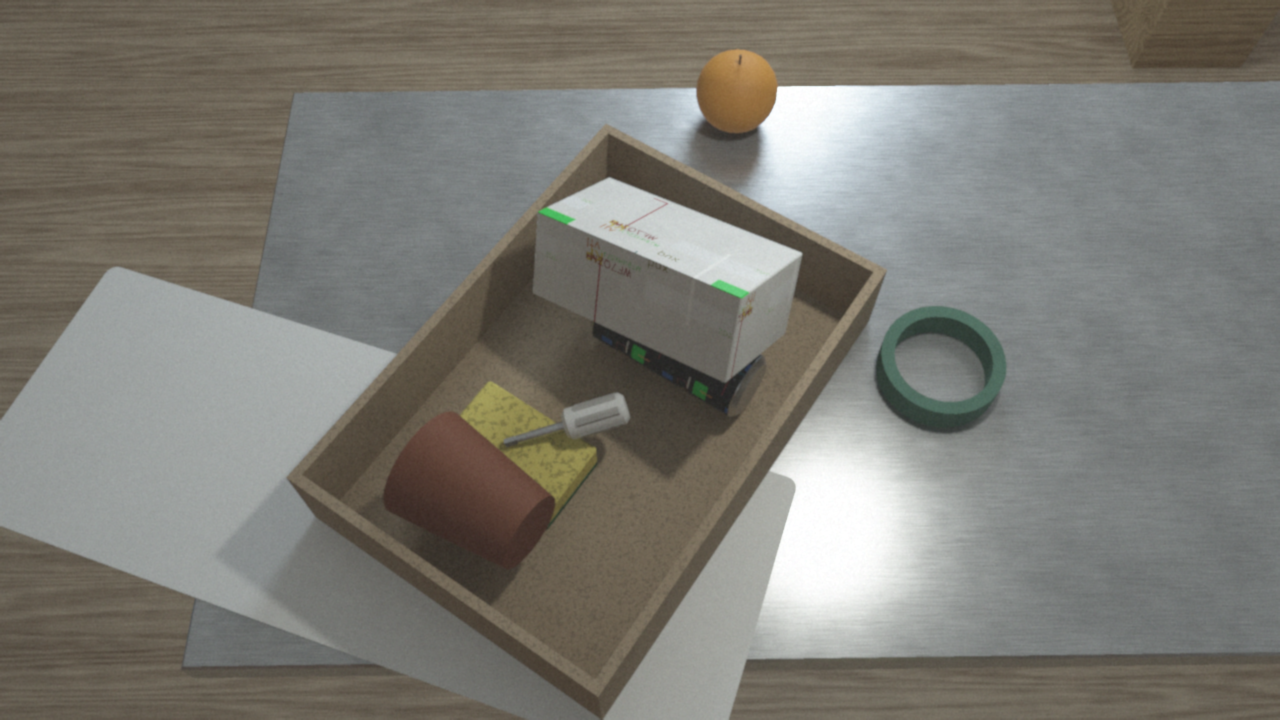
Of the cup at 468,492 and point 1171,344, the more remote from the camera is point 1171,344.
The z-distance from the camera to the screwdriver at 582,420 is 30 inches.
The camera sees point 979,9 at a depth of 88 inches.
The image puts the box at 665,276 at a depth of 28 inches.
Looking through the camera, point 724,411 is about 32 inches away.
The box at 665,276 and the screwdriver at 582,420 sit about 5 inches from each other.
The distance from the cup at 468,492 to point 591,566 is 5 inches.
